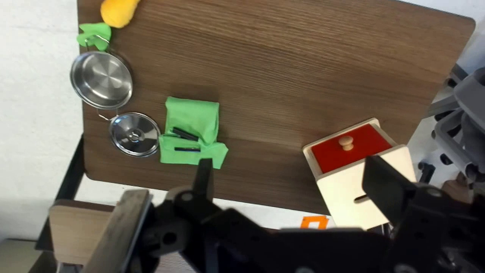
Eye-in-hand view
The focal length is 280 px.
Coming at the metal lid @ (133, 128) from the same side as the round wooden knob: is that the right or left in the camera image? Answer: Right
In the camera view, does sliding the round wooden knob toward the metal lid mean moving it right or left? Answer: Left
